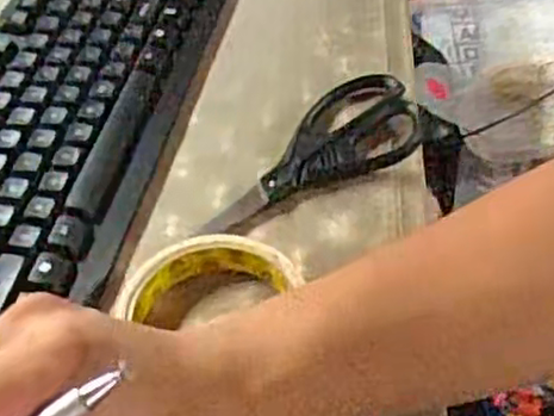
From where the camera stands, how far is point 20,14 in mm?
523

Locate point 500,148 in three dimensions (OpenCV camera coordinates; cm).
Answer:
(38.7, -10.6, 142.2)

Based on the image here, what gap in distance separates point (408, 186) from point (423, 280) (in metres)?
0.126

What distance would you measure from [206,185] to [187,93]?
0.226ft

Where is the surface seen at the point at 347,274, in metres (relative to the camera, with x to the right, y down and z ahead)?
(0.029, 0.027, 0.339)

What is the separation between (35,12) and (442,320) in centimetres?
34.9

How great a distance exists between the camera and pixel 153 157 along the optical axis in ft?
1.518

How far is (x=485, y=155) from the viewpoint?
1.421m

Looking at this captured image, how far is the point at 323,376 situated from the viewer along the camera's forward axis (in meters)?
0.306

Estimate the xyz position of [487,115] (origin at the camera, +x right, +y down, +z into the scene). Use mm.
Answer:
(411, -185, 1594)

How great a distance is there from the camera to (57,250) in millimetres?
401

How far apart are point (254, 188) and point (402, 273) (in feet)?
0.426

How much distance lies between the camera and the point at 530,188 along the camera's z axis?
369 millimetres

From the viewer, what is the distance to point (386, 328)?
31.7 centimetres

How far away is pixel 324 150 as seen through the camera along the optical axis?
46.0cm

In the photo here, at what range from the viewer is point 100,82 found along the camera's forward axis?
484 mm
